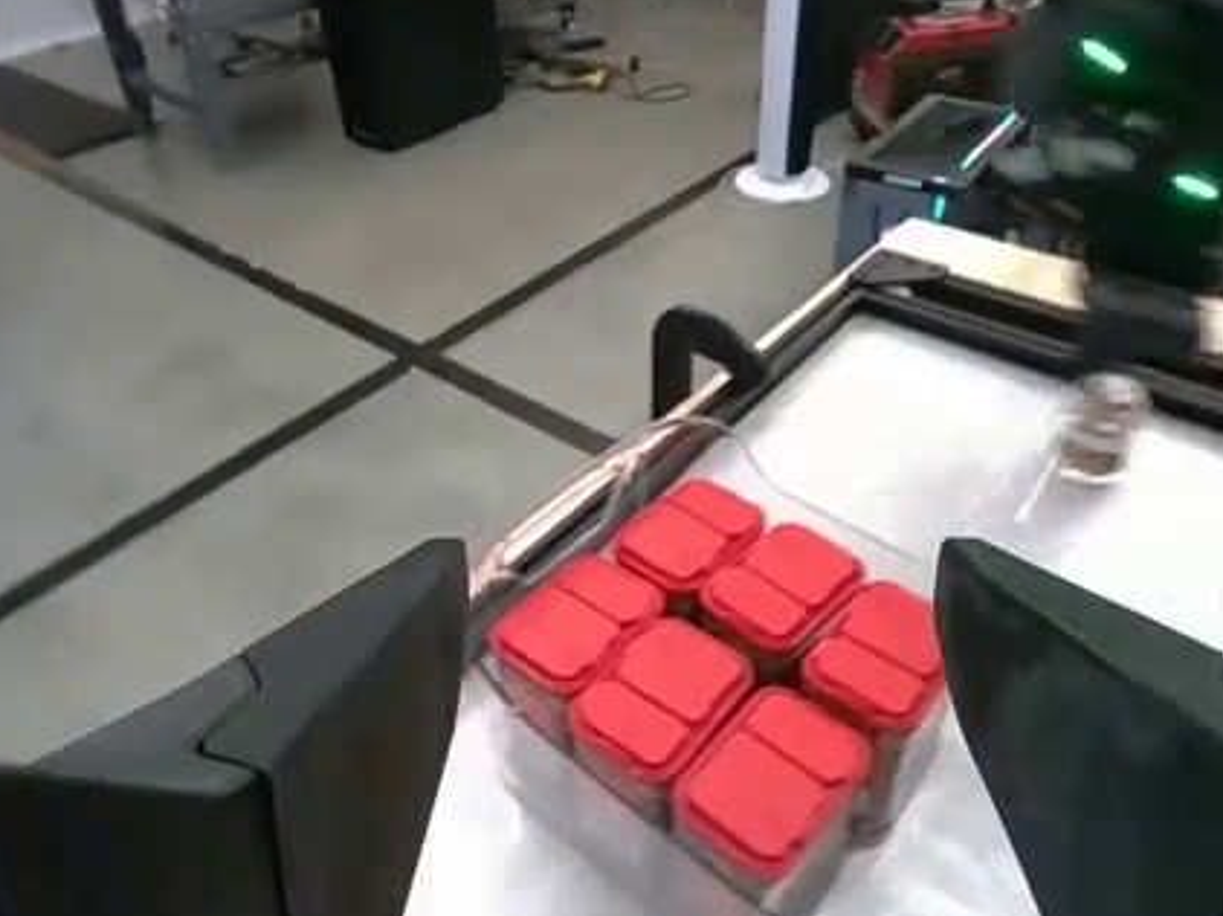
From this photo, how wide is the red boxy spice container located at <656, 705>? 0.046 m
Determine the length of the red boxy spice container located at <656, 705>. 0.068 m
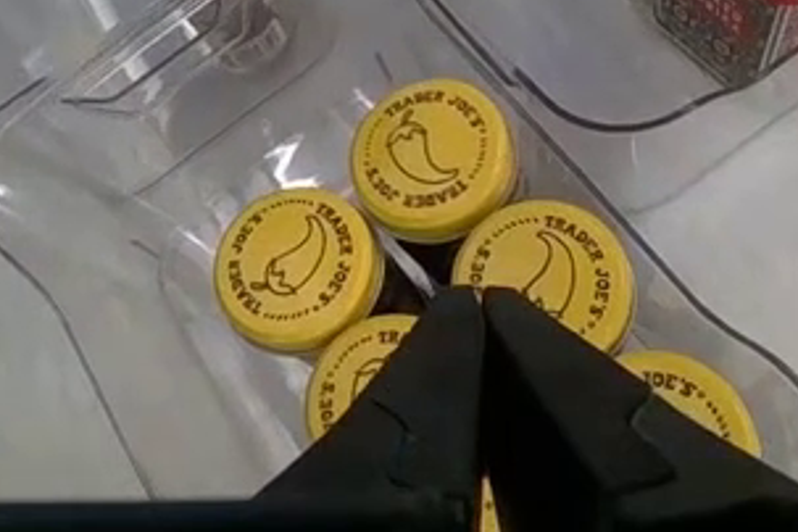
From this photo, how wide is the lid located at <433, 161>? 0.050 m
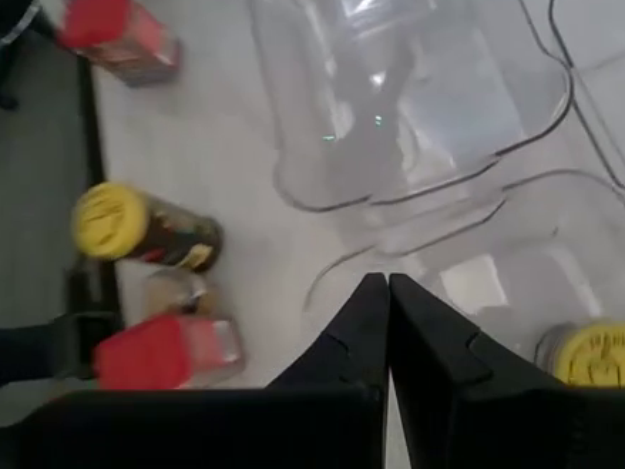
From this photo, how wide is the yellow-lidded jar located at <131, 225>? 0.044 m
